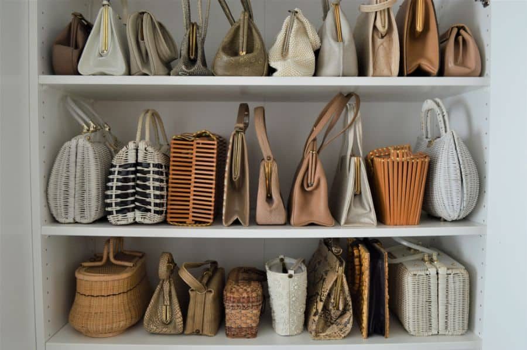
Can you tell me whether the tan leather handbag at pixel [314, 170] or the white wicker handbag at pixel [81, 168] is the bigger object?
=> The tan leather handbag
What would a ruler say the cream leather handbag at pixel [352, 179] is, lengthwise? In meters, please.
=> 0.30 metres
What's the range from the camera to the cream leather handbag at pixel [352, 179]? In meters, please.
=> 1.25 metres
